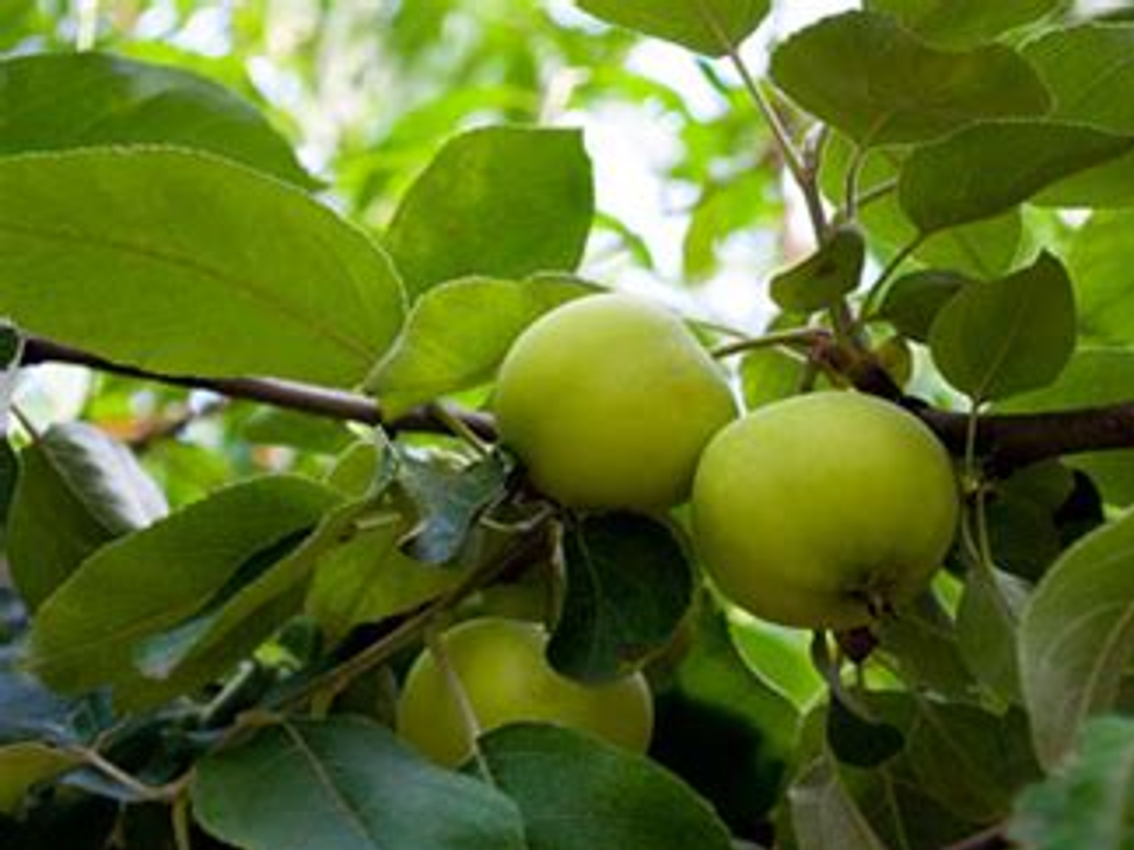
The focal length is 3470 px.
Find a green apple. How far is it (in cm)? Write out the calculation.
Position in the image: (824, 508)
Edges: (694, 529), (957, 491)
Size in pixels = sqrt((957 - 694)**2 + (529 - 491)**2) = 266 px
True size ~ 5.8 cm
Depth = focal length * true size / size in pixels = 3470 * 5.8 / 266 = 75.7 cm
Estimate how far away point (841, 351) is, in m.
0.828
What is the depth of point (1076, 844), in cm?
60.6
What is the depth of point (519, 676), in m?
0.837
